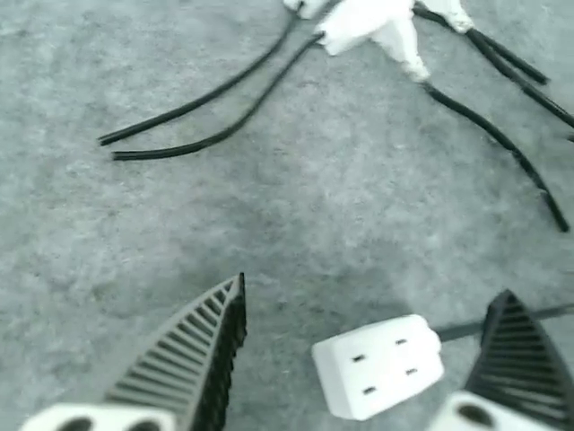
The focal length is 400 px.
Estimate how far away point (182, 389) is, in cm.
8.1
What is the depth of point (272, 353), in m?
0.170
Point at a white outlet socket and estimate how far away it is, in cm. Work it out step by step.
Location: (378, 363)
Endpoints: (322, 387), (441, 346)
Apparent span = √((441 - 322)² + (387 - 346)²) = 126 px
Real span ≈ 5.3 cm
Depth = focal length · real span / apparent span = 400 · 5.3 / 126 = 16.8 cm
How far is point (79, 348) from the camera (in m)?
0.150
